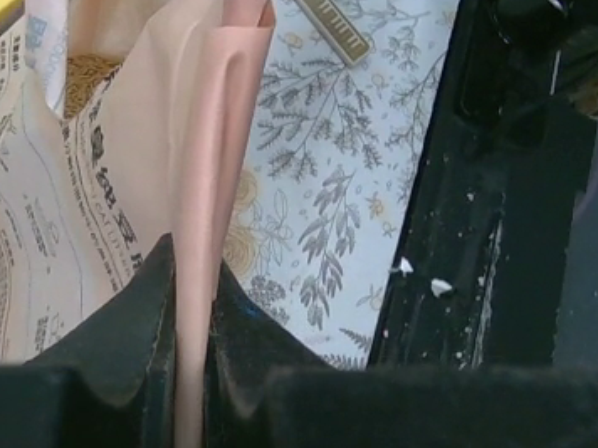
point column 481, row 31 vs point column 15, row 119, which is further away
I'd go with point column 481, row 31.
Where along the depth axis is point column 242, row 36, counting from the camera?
Depth: 9.9 centimeters.
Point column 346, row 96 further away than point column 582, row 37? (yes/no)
no
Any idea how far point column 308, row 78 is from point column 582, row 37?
Just about 24.7 centimeters.
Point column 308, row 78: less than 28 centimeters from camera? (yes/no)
no
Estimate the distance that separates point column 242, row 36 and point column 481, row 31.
~46.3 centimeters
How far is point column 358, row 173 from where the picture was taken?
45.5 centimeters or so.
